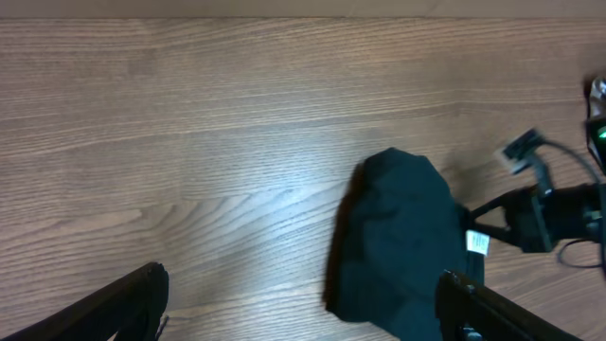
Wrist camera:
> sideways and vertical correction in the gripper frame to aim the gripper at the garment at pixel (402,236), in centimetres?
right 12.2 and down 16.7
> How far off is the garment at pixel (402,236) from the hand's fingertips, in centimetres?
31.3
